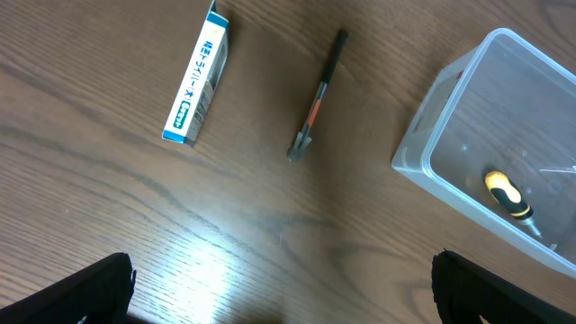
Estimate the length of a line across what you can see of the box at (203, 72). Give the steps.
Real size ~ 13.5 cm
Edges: (177, 142), (224, 18)
Size in pixels = sqrt((224 - 177)**2 + (142 - 18)**2) = 133 px
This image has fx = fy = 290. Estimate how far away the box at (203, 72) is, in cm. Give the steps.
Depth = focal length * real size / size in pixels = 290 * 13.5 / 133 = 29.4 cm
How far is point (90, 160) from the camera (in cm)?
34.0
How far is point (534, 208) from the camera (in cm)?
41.9
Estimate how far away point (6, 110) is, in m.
0.329
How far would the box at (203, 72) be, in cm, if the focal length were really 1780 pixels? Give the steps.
Depth = focal length * real size / size in pixels = 1780 * 13.5 / 133 = 180.7 cm
